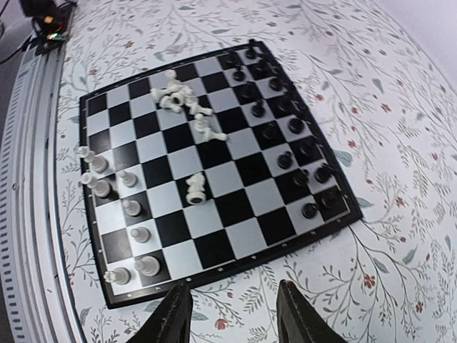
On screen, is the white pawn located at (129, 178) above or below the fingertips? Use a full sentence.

In the photo, the white pawn located at (129, 178) is above the fingertips.

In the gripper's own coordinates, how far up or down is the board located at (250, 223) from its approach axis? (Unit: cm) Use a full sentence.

The up/down offset of the board located at (250, 223) from the tool axis, in the gripper's own frame, is 6 centimeters down.

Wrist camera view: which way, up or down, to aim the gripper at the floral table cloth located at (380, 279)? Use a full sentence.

Seen from the hand camera, aiming at the floral table cloth located at (380, 279) calls for a shift down.

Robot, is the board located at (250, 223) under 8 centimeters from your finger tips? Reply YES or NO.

NO

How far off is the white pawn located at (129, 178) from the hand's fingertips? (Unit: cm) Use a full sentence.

Measured from the fingertips, the white pawn located at (129, 178) is 18 centimeters away.

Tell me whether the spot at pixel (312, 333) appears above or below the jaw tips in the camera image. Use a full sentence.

The spot at pixel (312, 333) appears below the jaw tips in the camera image.

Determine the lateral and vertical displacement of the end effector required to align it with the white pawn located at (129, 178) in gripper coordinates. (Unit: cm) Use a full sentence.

The sideways and vertical offset from the gripper's axis to the white pawn located at (129, 178) is 10 centimeters to the left and 2 centimeters down.

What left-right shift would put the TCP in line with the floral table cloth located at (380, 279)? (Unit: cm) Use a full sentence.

The lateral move that lines the hand up with the floral table cloth located at (380, 279) is 17 centimeters to the right.

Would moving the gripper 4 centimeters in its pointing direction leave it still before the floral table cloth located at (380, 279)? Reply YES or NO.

YES

